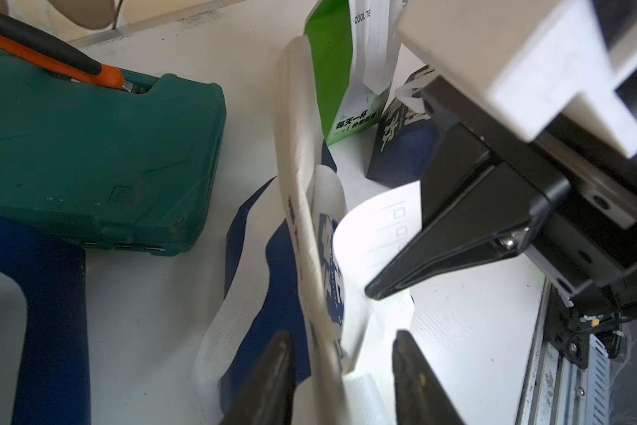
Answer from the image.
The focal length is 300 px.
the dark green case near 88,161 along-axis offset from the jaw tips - 18.3 centimetres
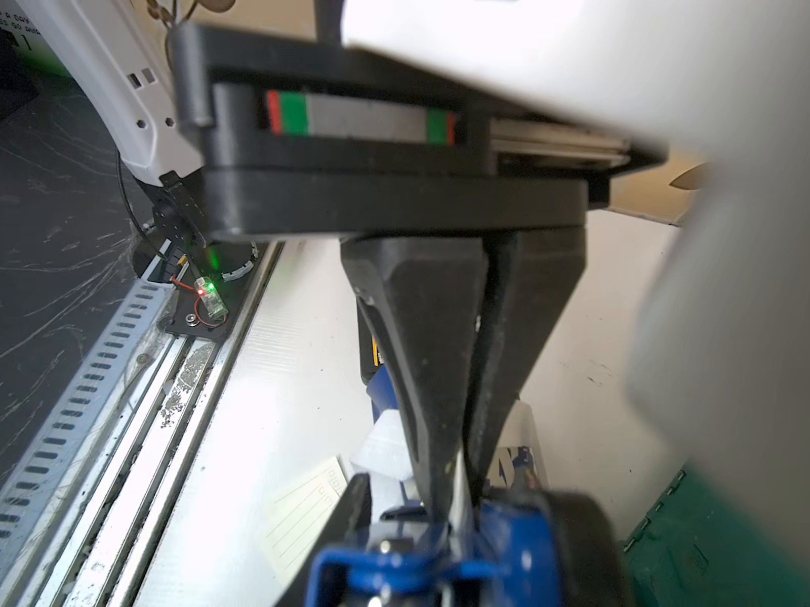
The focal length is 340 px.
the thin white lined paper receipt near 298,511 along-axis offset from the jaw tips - 13.9 centimetres
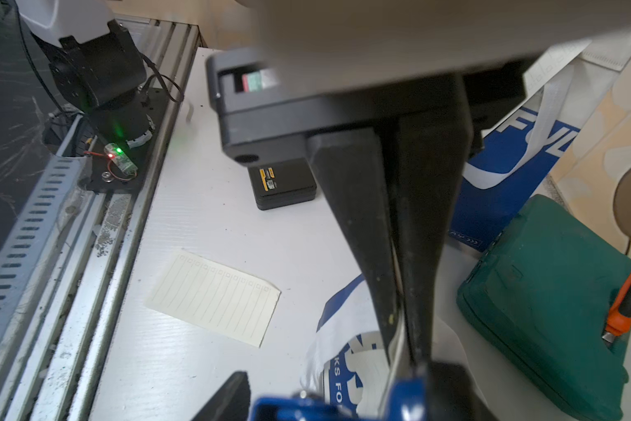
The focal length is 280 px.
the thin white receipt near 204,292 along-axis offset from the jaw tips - 20.4 centimetres
